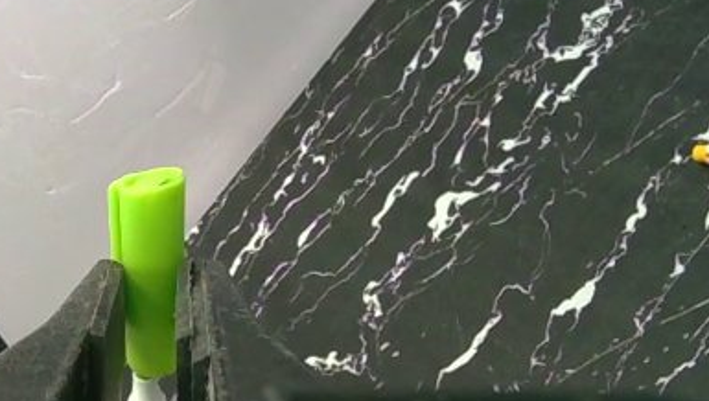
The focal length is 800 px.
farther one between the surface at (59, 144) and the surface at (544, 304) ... surface at (59, 144)
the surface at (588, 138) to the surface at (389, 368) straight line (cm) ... 19.1
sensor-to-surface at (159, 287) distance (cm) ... 13.4
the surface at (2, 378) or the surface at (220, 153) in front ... surface at (2, 378)
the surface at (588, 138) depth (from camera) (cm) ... 53.7
